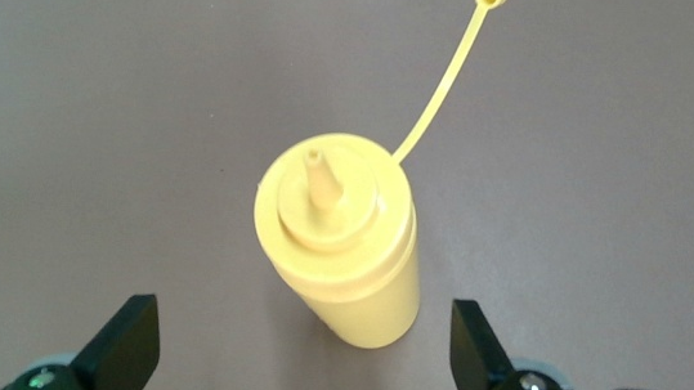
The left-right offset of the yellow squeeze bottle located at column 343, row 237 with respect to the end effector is 1.1 centimeters to the right.
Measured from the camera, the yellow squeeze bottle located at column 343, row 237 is 17.3 centimeters away.
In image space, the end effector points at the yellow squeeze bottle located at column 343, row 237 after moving up.
